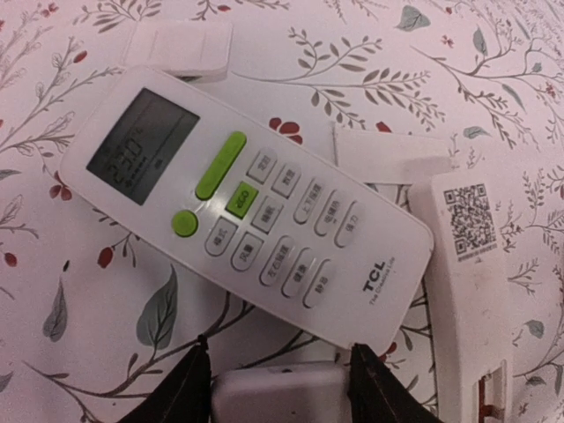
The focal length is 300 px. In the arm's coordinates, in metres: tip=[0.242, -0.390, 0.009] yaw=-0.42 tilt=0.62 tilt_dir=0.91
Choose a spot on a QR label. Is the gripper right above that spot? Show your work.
QR label: pixel (471, 220)
Spot straight below the gripper: (280, 359)
Offset right in the image ≈ 0.076 m
Offset up in the image ≈ 0.047 m
Image right, in the arm's axes = (cos(yaw), sin(yaw)) = (cos(-0.42), sin(-0.42)) = (0.913, -0.408)
Image up, in the arm's axes = (-sin(yaw), cos(yaw)) = (0.408, 0.913)
Move = offset right · image right + offset up · image up = 0.076 · (0.913, -0.408) + 0.047 · (0.408, 0.913) = (0.089, 0.012) m
Target = tip + move = (0.242, -0.390) + (0.089, 0.012) = (0.331, -0.378) m
Distance to move = √(0.089² + 0.012²) = 0.090 m
Lined up (within 0.02 m)? 0.090 ≥ 0.02, so no
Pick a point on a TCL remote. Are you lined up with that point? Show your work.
TCL remote: pixel (247, 211)
Spot straight below the gripper: (280, 359)
Offset right in the image ≈ -0.012 m
Offset up in the image ≈ 0.051 m
Image right, in the arm's axes = (cos(yaw), sin(yaw)) = (cos(-0.42), sin(-0.42)) = (0.913, -0.408)
Image up, in the arm's axes = (-sin(yaw), cos(yaw)) = (0.408, 0.913)
Move = offset right · image right + offset up · image up = -0.012 · (0.913, -0.408) + 0.051 · (0.408, 0.913) = (0.010, 0.051) m
Target = tip + move = (0.242, -0.390) + (0.010, 0.051) = (0.252, -0.339) m
Distance to move = √(0.010² + 0.051²) = 0.052 m
Lined up (within 0.02 m)? 0.052 ≥ 0.02, so no
